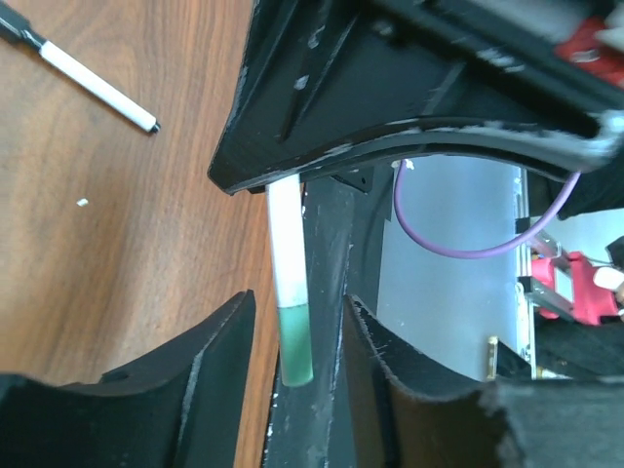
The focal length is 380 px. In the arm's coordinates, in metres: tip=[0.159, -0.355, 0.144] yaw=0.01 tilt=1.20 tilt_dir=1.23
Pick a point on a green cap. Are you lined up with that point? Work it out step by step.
Green cap: pixel (295, 345)
Spot straight below the gripper: (297, 299)
Gap right in the picture ~ -0.004 m
Gap up in the picture ~ -0.017 m
Picture right, in the arm's axes = (cos(yaw), sin(yaw)) = (cos(0.01), sin(0.01)) = (1.000, 0.010)
Picture up, in the arm's axes = (-sin(yaw), cos(yaw)) = (-0.010, 1.000)
Move = gap right * picture right + gap up * picture up = -0.004 * (1.000, 0.010) + (-0.017) * (-0.010, 1.000) = (-0.004, -0.017) m
New position = tip + move = (0.159, -0.355) + (-0.004, -0.017) = (0.155, -0.372) m
Length of the move = sqrt((-0.004)**2 + (-0.017)**2) = 0.017 m
Lined up (within 0.02 m)? 0.017 < 0.02, so yes
